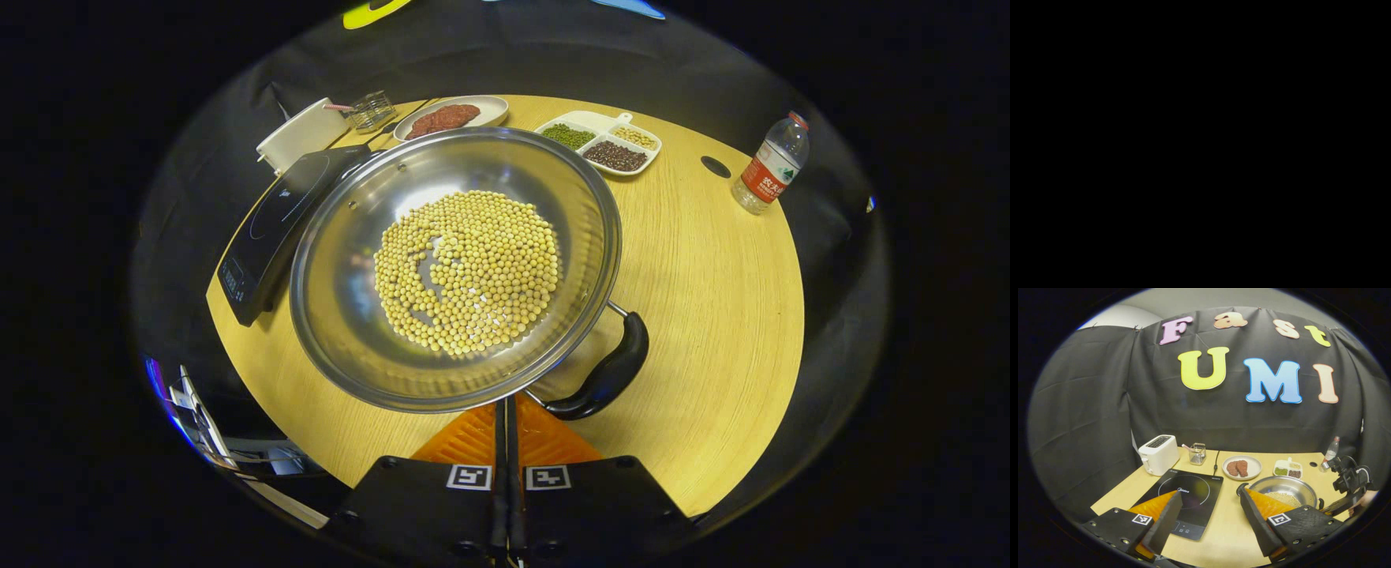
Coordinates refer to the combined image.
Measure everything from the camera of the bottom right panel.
| the cooktop near x=1192, y=498 or the spot at x=1157, y=469 farther away | the spot at x=1157, y=469 |
| the plate near x=1254, y=469 observed depth | 22.8 in |
| measured depth of the pot near x=1285, y=488 | 15.0 in |
| camera depth of the spot at x=1225, y=439 | 31.5 in |
| the white toaster near x=1158, y=453 range from camera | 21.5 in |
| the spot at x=1235, y=354 distance from lens | 24.2 in |
| line length the pot near x=1285, y=488 to the plate near x=1254, y=469 | 8.6 in |
